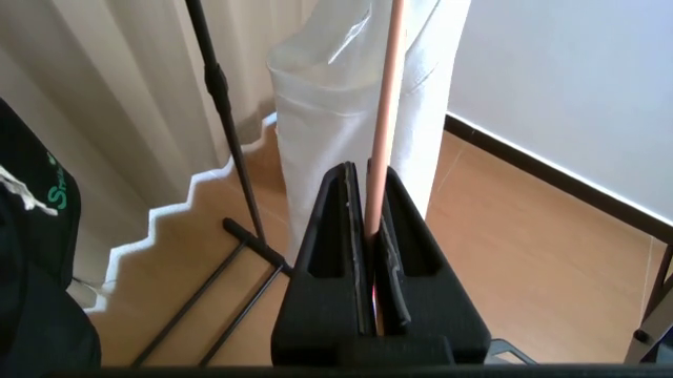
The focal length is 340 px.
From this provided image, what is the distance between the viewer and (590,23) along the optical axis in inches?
43.07

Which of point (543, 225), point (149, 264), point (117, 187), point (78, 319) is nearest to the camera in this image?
point (78, 319)

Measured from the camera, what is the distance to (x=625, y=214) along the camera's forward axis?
4.777ft

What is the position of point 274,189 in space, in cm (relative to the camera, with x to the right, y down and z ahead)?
(-26.0, -0.4, 145.7)

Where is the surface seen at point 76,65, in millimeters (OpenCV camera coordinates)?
(-593, -285, 766)

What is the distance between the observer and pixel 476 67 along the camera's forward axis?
1.400 metres

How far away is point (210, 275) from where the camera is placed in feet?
4.063

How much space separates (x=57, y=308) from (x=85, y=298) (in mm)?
729

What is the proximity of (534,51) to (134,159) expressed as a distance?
142.7 centimetres

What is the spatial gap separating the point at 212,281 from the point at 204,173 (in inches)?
18.67

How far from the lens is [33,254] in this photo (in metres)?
0.462

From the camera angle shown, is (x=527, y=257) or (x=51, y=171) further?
(x=527, y=257)

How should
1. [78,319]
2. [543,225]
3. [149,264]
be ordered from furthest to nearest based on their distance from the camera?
[543,225] > [149,264] > [78,319]

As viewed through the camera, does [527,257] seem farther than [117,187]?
Yes

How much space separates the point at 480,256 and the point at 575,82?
73.6 centimetres

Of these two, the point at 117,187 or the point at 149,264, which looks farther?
the point at 149,264

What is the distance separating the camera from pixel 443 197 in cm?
152.2

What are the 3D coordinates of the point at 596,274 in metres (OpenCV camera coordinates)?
(1.032, 0.335, 1.349)

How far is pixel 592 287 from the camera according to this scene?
4.325ft

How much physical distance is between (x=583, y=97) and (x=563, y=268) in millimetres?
665

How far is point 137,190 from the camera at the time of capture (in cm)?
117.2

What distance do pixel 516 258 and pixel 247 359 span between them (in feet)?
3.555

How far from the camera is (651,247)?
142.4 cm
